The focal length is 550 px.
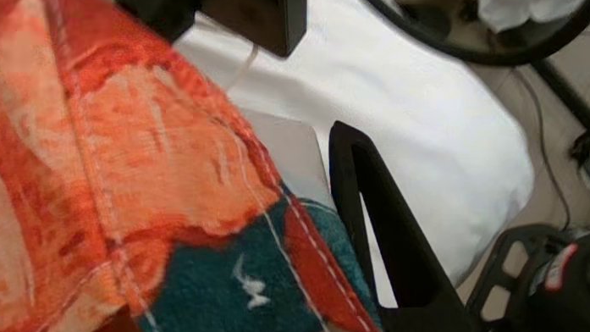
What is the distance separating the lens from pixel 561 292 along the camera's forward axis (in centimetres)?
41.4

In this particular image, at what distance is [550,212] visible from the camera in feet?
4.332

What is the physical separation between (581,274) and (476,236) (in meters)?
0.103

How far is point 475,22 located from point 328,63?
932 millimetres

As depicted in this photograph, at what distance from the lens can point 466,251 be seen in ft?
1.594

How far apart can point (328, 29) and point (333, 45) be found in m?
0.017

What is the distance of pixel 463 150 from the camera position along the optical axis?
502mm

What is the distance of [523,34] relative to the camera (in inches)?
50.96

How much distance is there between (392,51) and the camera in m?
0.508

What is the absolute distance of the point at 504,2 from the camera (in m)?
1.116

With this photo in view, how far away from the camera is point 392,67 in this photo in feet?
1.639

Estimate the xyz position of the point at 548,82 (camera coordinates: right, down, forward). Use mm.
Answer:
(649, -215, 1433)

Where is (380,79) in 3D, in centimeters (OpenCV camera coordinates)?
(7.5, -7.7, 48.8)

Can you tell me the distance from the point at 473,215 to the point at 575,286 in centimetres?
10.9

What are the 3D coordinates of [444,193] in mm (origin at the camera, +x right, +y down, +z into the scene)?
(128, 24, 478)

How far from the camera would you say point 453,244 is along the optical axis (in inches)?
18.68
